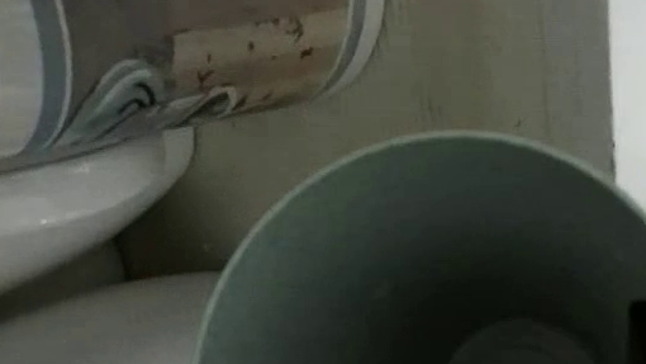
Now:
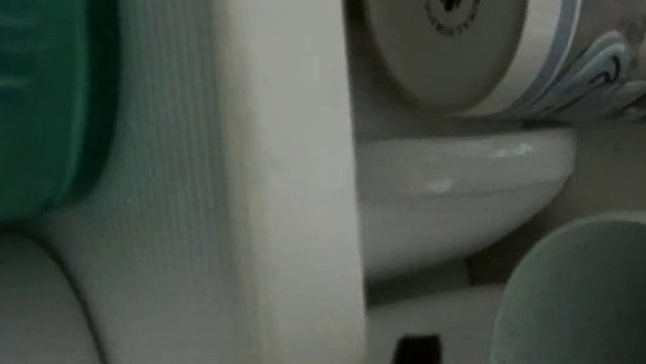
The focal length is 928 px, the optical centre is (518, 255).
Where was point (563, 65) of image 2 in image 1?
[70, 106]
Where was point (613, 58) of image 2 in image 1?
[139, 86]
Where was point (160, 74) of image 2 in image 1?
out of view
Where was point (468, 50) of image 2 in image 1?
out of view
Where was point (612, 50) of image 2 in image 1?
[133, 78]
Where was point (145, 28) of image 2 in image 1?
out of view
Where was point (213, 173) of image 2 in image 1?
out of view
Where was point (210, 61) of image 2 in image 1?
out of view
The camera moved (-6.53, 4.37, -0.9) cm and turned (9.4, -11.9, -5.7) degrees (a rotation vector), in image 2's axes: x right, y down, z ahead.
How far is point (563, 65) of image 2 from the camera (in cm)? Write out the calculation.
In image 1: (70, 106)
Lens distortion: small
With the camera's turn undone = (70, 106) rotated by (-9.4, 11.9, 5.7) degrees = (302, 234)
Disparity in x = 302 - 563 = -261 px
Pixels from centre = 302 - 518 = -216 px
Depth = (focal length * move right - pixels from centre * move ahead) / disparity = (928 * (-6.53) - (-216) * (-0.9)) / (-261) = (-6059.84 - 194.4) / (-261) = -6254.24 / (-261) = 24.0 cm
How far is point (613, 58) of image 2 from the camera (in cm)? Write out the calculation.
In image 1: (139, 86)
Lens distortion: small
With the camera's turn undone = (139, 86) rotated by (-9.4, 11.9, 5.7) degrees = (363, 221)
Disparity in x = 363 - 613 = -250 px
Pixels from centre = 363 - 518 = -155 px
Depth = (focal length * move right - pixels from centre * move ahead) / disparity = (928 * (-6.53) - (-155) * (-0.9)) / (-250) = (-6059.84 - 139.5) / (-250) = -6199.34 / (-250) = 24.8 cm
